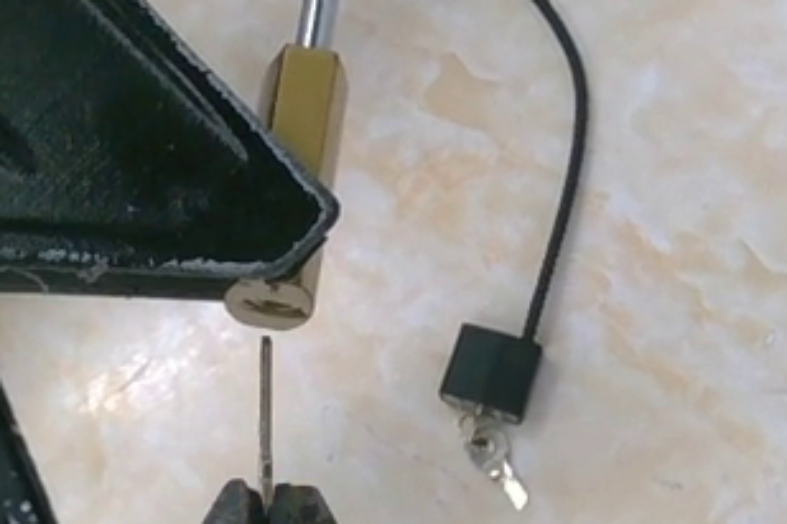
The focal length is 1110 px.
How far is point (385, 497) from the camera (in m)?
0.45
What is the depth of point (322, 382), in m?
0.46
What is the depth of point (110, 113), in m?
0.13
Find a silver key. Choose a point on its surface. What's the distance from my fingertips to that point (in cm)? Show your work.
Where the fingertips would meet: at (276, 505), depth ≈ 14.9 cm
Silver key: at (482, 436), depth ≈ 44.0 cm
Forward = object depth - fingertip depth = 44.0 - 14.9 = 29.1 cm
Right of the fingertips ≈ 7.4 cm
Down from the fingertips ≈ 1.2 cm
Total distance = √(forward² + right² + down²) = √(29.1² + 7.4² + 1.2²) = 30.1 cm
